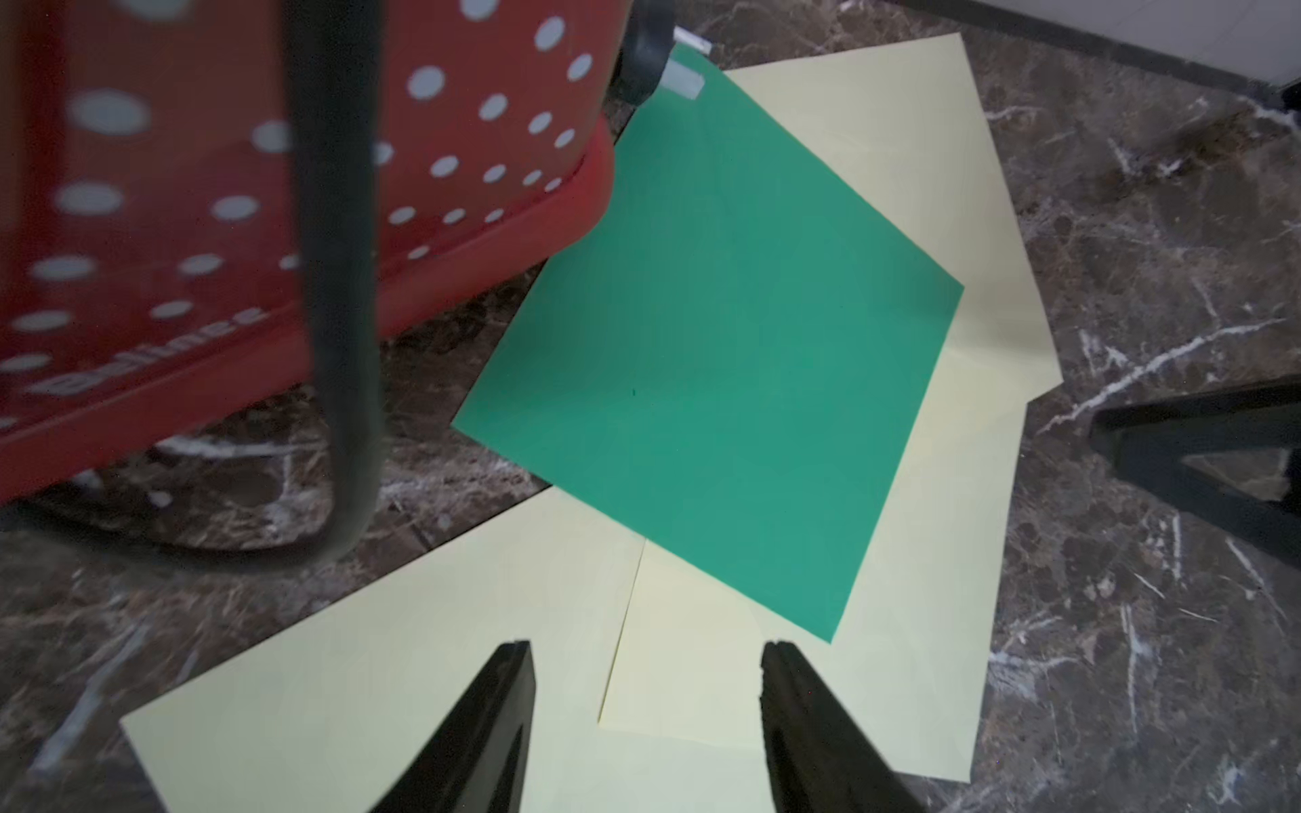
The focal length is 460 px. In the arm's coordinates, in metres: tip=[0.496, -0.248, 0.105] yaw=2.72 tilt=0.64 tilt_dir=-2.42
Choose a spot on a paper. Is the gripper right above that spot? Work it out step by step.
Paper: at (883, 108)
Where the gripper would land: (579, 566)
Offset right in the picture ~ 0.156 m
Offset up in the picture ~ 0.211 m
Picture right, in the arm's axes = (cos(yaw), sin(yaw)) = (cos(2.72), sin(2.72)) = (-0.912, 0.409)
Picture up, in the arm's axes = (-sin(yaw), cos(yaw)) = (-0.409, -0.912)
Move = offset right * picture right + offset up * picture up = 0.156 * (-0.912, 0.409) + 0.211 * (-0.409, -0.912) = (-0.229, -0.129) m
New position = tip + move = (0.496, -0.248) + (-0.229, -0.129) = (0.267, -0.377) m
Distance to move = sqrt((-0.229)**2 + (-0.129)**2) = 0.263 m
Lined up (within 0.02 m)? 0.263 >= 0.02, so no
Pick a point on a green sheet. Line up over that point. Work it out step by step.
Green sheet: at (707, 377)
Where the gripper would land: (579, 566)
Offset right in the picture ~ 0.054 m
Offset up in the picture ~ 0.072 m
Picture right, in the arm's axes = (cos(yaw), sin(yaw)) = (cos(2.72), sin(2.72)) = (-0.912, 0.409)
Picture up, in the arm's axes = (-sin(yaw), cos(yaw)) = (-0.409, -0.912)
Move = offset right * picture right + offset up * picture up = 0.054 * (-0.912, 0.409) + 0.072 * (-0.409, -0.912) = (-0.079, -0.044) m
New position = tip + move = (0.496, -0.248) + (-0.079, -0.044) = (0.417, -0.292) m
Distance to move = sqrt((-0.079)**2 + (-0.044)**2) = 0.090 m
Lined up before moving (within 0.02 m)? 0.090 >= 0.02, so no
